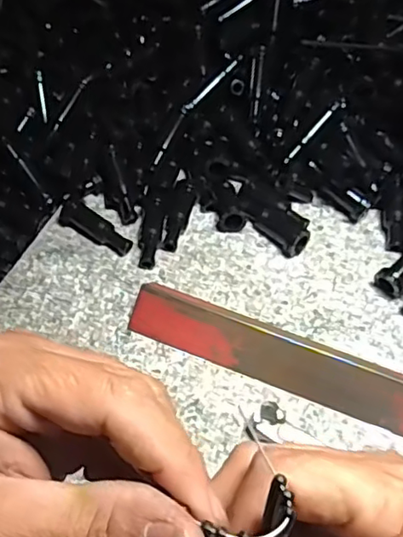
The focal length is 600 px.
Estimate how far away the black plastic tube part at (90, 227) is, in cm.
49.9
